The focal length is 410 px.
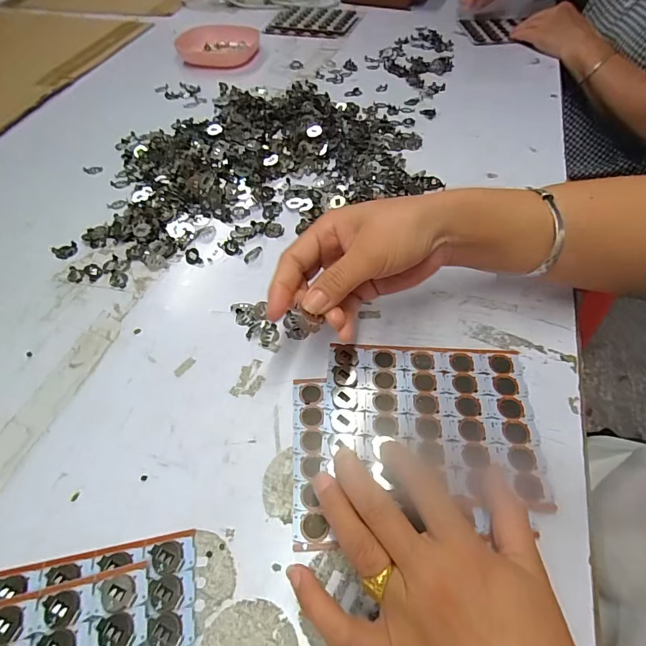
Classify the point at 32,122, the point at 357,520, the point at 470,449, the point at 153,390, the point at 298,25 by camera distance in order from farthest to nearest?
the point at 298,25 > the point at 32,122 > the point at 153,390 > the point at 470,449 > the point at 357,520

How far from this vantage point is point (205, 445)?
0.969 feet

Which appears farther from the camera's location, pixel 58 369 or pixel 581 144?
pixel 581 144

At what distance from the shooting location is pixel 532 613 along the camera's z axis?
199 mm

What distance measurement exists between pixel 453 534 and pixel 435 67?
70.6 cm

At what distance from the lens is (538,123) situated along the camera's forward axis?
21.54 inches

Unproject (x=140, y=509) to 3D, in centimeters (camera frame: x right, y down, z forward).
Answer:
(-12.0, 12.2, 26.9)

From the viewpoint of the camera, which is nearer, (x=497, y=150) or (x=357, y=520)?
(x=357, y=520)

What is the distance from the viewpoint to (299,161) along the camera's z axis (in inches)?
19.55

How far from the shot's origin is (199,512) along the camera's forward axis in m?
0.268

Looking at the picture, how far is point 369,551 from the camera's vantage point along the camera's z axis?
0.697 feet

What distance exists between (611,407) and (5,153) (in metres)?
1.440

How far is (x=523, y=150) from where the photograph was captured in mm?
511

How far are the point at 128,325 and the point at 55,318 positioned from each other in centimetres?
7.1

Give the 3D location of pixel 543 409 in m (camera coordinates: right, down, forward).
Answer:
(0.161, 0.063, 0.298)

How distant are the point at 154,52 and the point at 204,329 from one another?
24.74 inches

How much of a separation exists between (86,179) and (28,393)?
0.302 m

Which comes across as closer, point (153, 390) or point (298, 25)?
point (153, 390)

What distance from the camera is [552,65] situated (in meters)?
0.666

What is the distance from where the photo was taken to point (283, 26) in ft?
2.615

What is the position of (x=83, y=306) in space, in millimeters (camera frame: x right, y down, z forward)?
(-222, -16, 378)

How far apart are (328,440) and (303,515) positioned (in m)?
0.050

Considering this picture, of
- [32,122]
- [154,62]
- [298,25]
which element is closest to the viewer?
[32,122]
